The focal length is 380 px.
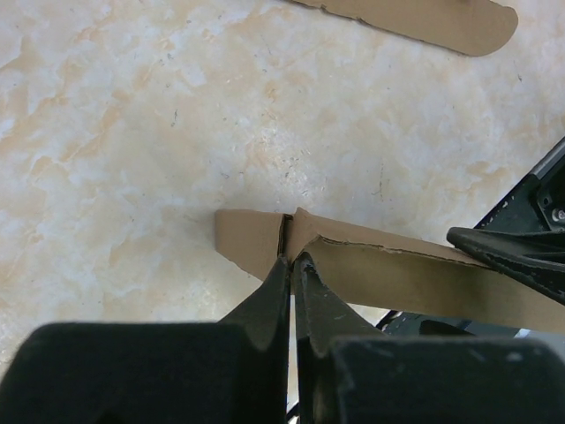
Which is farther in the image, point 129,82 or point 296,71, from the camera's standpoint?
point 296,71

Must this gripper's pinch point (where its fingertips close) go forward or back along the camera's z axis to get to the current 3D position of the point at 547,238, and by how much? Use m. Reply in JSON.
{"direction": "forward", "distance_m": 0.022}

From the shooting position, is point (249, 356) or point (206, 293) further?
point (206, 293)

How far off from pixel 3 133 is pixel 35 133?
1.7cm

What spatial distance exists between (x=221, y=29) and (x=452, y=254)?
0.216 metres

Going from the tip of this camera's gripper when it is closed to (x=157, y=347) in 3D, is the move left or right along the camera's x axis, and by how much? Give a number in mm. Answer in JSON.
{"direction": "left", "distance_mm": 16}

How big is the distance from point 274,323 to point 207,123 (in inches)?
8.40

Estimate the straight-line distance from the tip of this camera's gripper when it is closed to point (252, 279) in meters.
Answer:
0.143

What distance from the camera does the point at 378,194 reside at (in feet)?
1.049

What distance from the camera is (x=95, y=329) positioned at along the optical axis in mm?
35

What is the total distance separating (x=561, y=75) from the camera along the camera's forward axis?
1.286 ft

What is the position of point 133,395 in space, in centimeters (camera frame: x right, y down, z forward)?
(-1.2, 1.5, 3.1)

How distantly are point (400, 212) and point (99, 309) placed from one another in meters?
0.243

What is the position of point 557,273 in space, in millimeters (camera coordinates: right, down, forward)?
(101, 23, 135)

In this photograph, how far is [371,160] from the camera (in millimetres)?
316

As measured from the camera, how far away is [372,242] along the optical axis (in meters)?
0.156

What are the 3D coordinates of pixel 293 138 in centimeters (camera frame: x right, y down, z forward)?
(0.9, -5.6, 29.2)

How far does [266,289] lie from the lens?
0.105 metres

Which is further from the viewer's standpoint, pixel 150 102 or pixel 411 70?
pixel 411 70

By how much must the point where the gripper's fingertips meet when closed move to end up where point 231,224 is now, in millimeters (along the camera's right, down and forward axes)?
(-36, -11, 90)

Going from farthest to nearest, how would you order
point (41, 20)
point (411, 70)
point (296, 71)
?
point (411, 70), point (296, 71), point (41, 20)

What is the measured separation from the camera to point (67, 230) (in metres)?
0.243

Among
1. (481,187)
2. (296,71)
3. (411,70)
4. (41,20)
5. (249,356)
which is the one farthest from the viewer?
(481,187)

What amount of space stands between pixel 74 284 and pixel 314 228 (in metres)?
0.177

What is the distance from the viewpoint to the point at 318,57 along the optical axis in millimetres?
296

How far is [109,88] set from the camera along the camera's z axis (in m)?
0.248

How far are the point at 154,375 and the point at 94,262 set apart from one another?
0.802 feet
